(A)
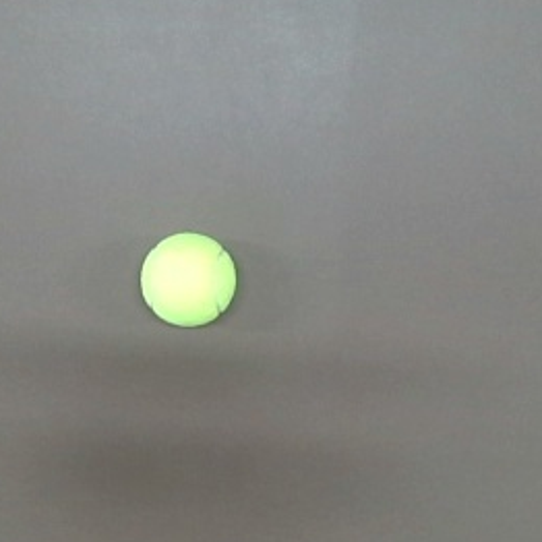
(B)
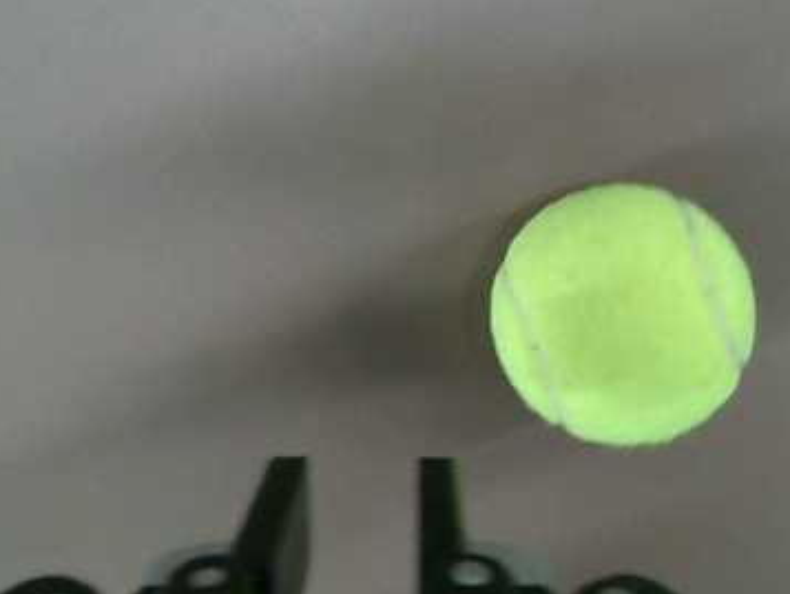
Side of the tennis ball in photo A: left.
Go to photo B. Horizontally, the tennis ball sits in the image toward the right.
